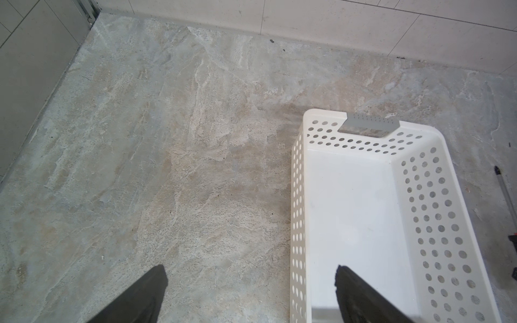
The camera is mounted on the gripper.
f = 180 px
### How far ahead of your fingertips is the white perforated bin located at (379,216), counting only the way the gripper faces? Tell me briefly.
Approximately 16.9 cm.

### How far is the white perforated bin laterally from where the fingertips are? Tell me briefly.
Estimate: 21.5 cm right.

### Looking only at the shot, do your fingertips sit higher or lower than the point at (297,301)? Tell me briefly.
In the shot, the fingertips appear higher than the point at (297,301).

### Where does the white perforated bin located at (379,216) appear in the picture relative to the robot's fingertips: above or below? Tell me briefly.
In the picture, the white perforated bin located at (379,216) is above the robot's fingertips.

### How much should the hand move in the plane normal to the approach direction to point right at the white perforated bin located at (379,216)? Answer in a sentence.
Go 21.5 cm right and 10.9 cm down.

